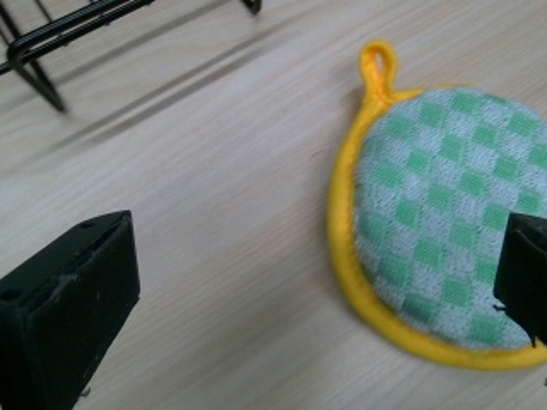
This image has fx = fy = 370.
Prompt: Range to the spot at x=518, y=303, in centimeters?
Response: Measured from the camera, the spot at x=518, y=303 is 8.2cm away.

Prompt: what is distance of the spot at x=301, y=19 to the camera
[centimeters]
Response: Seen from the camera, the spot at x=301, y=19 lies at a depth of 19.4cm.

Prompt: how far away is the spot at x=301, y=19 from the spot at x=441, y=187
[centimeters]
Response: From the spot at x=441, y=187 to the spot at x=301, y=19 it is 11.6cm.

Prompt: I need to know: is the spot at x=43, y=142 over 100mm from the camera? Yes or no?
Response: yes

